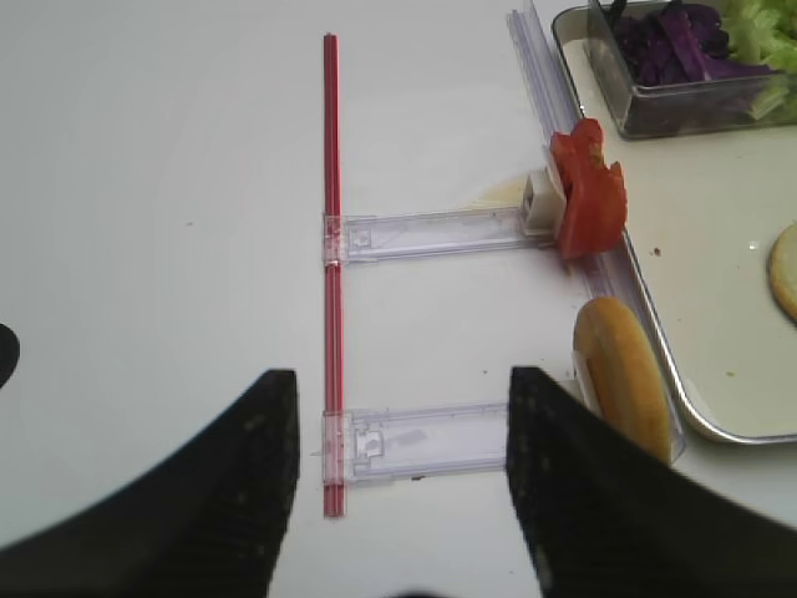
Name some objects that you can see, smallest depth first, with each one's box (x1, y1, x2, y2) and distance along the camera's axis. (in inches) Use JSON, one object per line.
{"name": "bread slice", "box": [573, 297, 671, 465], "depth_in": 9.9}
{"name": "red rod", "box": [324, 34, 345, 518], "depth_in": 12.6}
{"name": "red tomato piece", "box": [550, 118, 626, 259], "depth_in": 13.6}
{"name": "black object", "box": [0, 324, 20, 389], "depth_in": 15.0}
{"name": "white tray", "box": [553, 9, 797, 444], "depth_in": 16.1}
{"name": "clear plastic container", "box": [587, 0, 797, 138], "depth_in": 16.9}
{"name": "purple cabbage", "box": [610, 0, 773, 87], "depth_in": 17.8}

